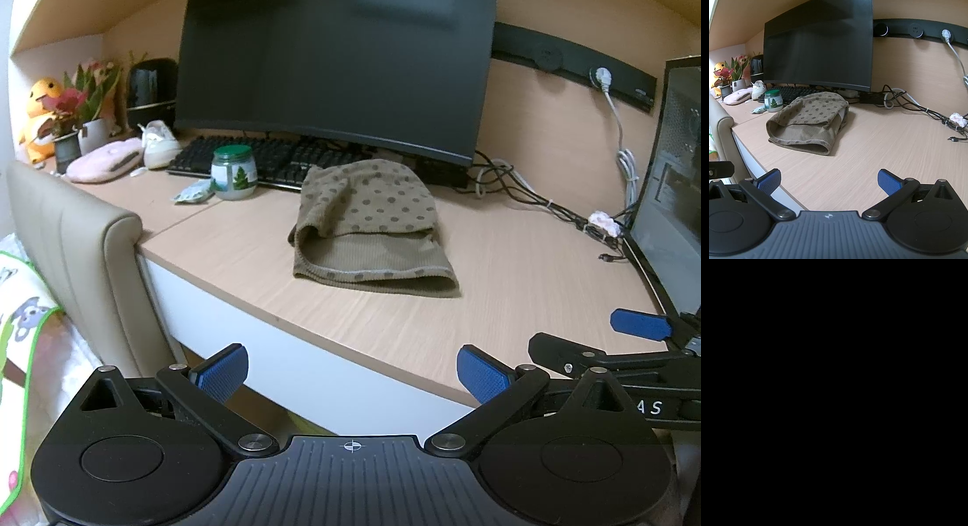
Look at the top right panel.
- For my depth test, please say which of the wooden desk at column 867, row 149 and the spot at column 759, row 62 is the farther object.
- The spot at column 759, row 62
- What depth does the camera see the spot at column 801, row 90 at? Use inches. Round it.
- Roughly 24 in
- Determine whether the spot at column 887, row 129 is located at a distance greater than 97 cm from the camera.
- No
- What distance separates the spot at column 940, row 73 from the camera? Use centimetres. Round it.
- Roughly 42 cm
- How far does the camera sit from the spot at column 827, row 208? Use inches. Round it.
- Roughly 8 in
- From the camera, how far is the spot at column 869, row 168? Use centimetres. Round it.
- Roughly 27 cm
